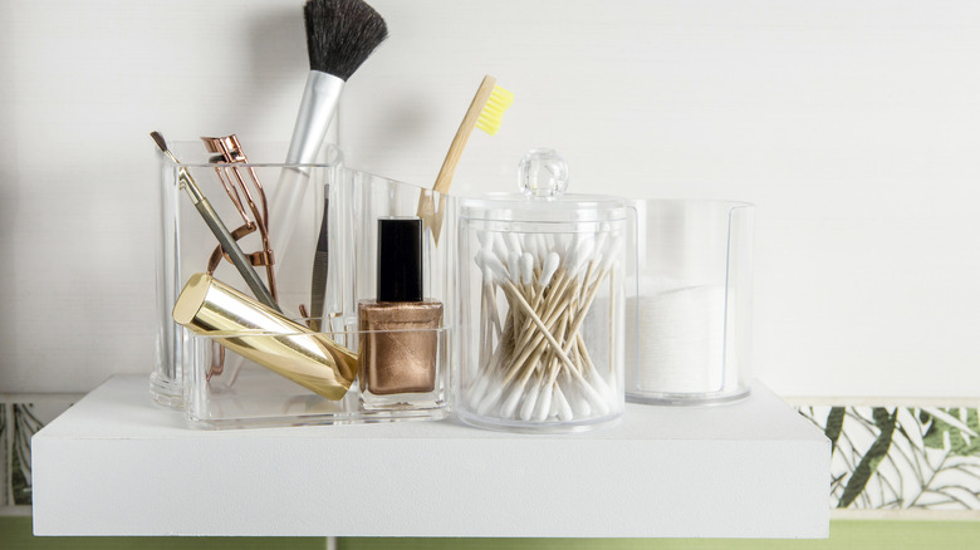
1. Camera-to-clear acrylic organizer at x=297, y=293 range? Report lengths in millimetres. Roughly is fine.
552
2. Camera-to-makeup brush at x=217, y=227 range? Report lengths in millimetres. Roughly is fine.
544
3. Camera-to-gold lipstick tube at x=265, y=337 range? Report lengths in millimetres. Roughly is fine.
526
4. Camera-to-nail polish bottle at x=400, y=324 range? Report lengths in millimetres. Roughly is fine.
534
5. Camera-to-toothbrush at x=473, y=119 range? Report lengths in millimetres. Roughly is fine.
591
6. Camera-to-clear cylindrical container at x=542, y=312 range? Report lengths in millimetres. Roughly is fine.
522
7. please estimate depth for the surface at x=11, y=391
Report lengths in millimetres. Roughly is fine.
636
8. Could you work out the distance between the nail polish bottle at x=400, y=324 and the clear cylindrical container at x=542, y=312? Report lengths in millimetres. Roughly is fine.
58
